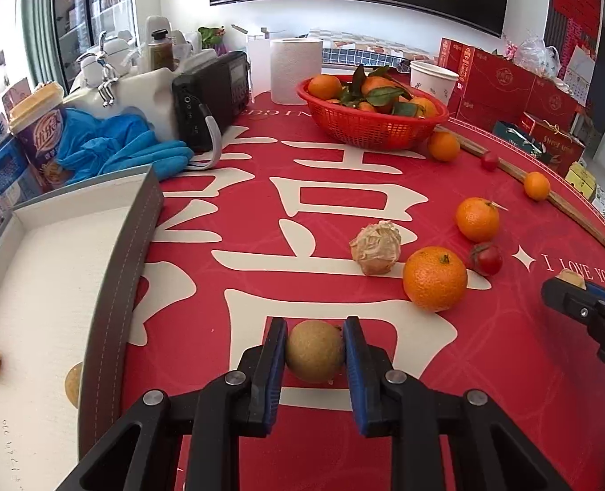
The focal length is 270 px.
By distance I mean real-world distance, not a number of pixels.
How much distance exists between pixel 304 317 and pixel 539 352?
0.509 ft

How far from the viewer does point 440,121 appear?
0.22 m

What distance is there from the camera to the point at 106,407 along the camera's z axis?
0.282 feet

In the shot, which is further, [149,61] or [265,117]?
[265,117]

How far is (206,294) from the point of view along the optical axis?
0.491ft

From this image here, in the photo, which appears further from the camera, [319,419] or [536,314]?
[536,314]

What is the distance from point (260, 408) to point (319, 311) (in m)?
0.08

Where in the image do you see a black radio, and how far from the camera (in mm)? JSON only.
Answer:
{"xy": [211, 96], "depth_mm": 234}

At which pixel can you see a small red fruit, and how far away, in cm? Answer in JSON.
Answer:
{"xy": [486, 259], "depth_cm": 14.7}

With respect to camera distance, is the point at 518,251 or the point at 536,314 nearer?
the point at 536,314

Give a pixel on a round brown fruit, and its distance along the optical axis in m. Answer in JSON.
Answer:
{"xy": [315, 357], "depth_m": 0.099}

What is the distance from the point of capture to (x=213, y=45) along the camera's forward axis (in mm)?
1333

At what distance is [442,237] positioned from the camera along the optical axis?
181 mm

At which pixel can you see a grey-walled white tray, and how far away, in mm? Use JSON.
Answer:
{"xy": [110, 291], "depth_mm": 115}

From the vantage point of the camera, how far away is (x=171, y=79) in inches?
8.21

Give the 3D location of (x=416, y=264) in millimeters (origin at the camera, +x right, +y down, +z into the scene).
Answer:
(59, 9, 133)

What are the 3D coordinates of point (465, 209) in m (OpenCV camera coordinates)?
(0.116, -0.027, 0.170)

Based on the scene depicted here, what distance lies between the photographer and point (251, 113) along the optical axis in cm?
33.6

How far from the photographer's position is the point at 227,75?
0.26 m

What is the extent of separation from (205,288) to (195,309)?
0.049 ft

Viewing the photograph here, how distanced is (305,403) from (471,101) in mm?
1445
